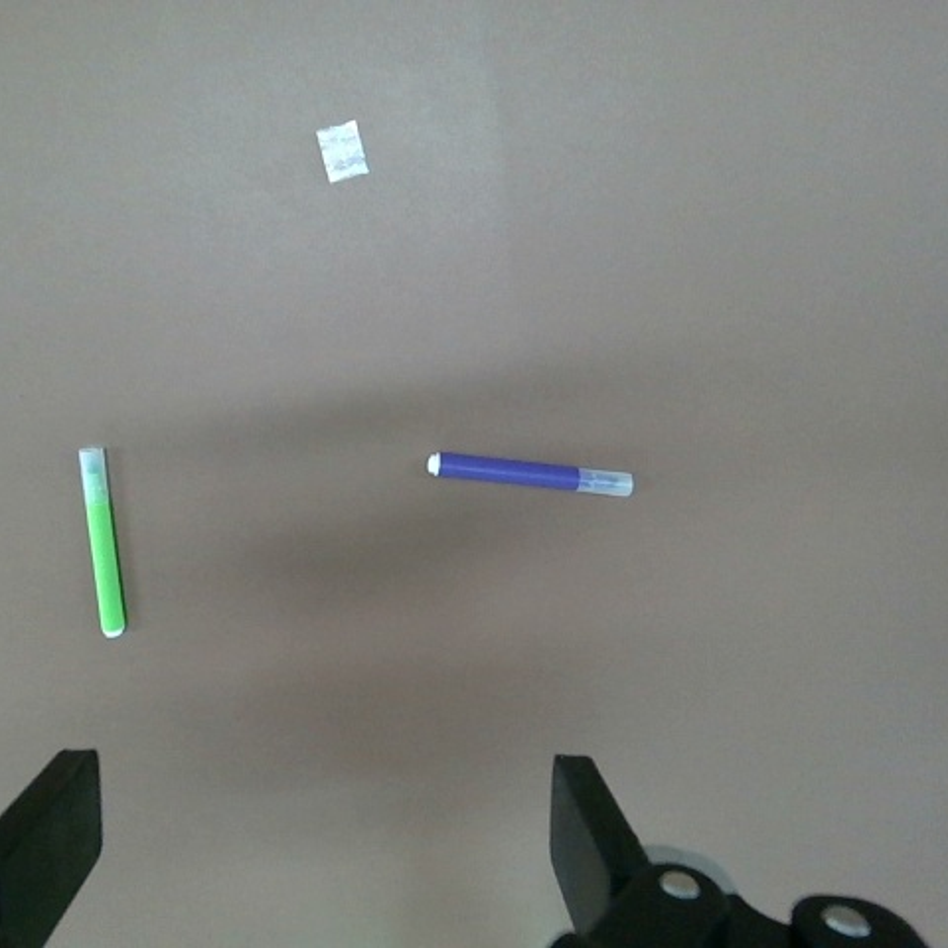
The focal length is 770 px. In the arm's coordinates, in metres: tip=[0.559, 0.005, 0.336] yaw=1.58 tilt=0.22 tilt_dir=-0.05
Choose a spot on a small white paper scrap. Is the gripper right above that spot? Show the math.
Small white paper scrap: at (338, 143)
Where the gripper would land: (367, 417)
Error right in the image ≈ -0.013 m
Error up in the image ≈ 0.163 m
Image right, in the arm's axes = (cos(yaw), sin(yaw)) = (cos(1.58), sin(1.58)) = (-0.009, 1.000)
Image up, in the arm's axes = (-sin(yaw), cos(yaw)) = (-1.000, -0.009)
Move = error right × image right + error up × image up = -0.013 × (-0.009, 1.000) + 0.163 × (-1.000, -0.009) = (-0.163, -0.014) m
Goal = tip + move = (0.559, 0.005) + (-0.163, -0.014) = (0.396, -0.009) m
Length of the move = √((-0.163)² + (-0.014)²) = 0.164 m
Lined up (within 0.02 m)? 0.164 ≥ 0.02, so no
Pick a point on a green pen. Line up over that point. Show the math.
Green pen: at (109, 597)
Where the gripper would land: (367, 417)
Error right in the image ≈ -0.177 m
Error up in the image ≈ -0.118 m
Image right, in the arm's axes = (cos(yaw), sin(yaw)) = (cos(1.58), sin(1.58)) = (-0.009, 1.000)
Image up, in the arm's axes = (-sin(yaw), cos(yaw)) = (-1.000, -0.009)
Move = error right × image right + error up × image up = -0.177 × (-0.009, 1.000) + (-0.118) × (-1.000, -0.009) = (0.120, -0.176) m
Goal = tip + move = (0.559, 0.005) + (0.120, -0.176) = (0.679, -0.171) m
Length of the move = √(0.120² + (-0.176)²) = 0.213 m
Lined up before the move (within 0.02 m)? 0.213 ≥ 0.02, so no
